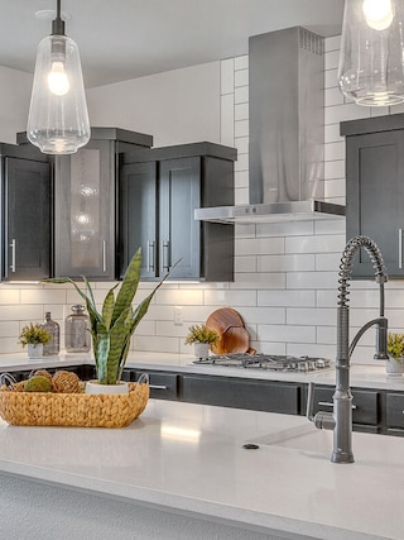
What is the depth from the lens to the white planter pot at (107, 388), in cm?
255.3
